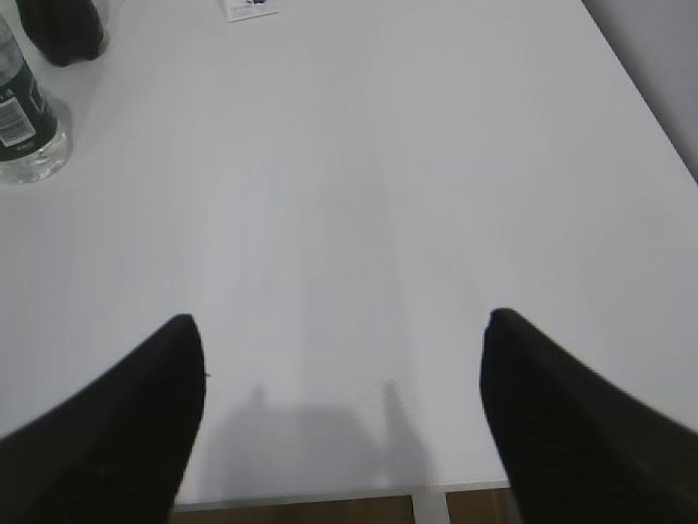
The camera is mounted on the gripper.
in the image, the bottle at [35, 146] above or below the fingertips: above
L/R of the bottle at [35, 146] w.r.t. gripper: left
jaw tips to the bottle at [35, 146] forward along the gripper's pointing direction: 246 mm
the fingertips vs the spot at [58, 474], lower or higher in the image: higher
